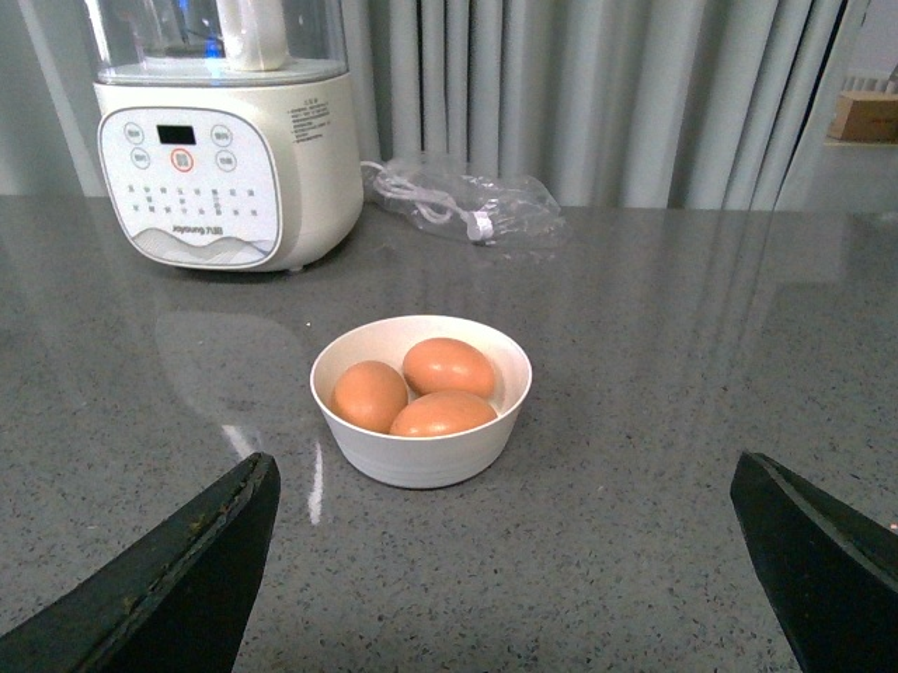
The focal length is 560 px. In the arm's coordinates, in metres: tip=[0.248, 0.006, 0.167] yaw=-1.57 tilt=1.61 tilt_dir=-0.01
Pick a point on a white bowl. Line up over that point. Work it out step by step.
White bowl: at (423, 449)
Spot straight below the gripper: below the image
Offset right in the image ~ -0.022 m
Offset up in the image ~ 0.131 m
Image right, in the arm's axes = (cos(yaw), sin(yaw)) = (cos(-1.57), sin(-1.57)) = (0.001, -1.000)
Image up, in the arm's axes = (-sin(yaw), cos(yaw)) = (1.000, 0.001)
Move = offset right * image right + offset up * image up = -0.022 * (0.001, -1.000) + 0.131 * (1.000, 0.001) = (0.131, 0.022) m
Goal = tip + move = (0.248, 0.006) + (0.131, 0.022) = (0.379, 0.028) m
Length of the move = sqrt(0.131**2 + 0.022**2) = 0.133 m
Lined up to begin with (within 0.02 m)? 0.133 >= 0.02, so no
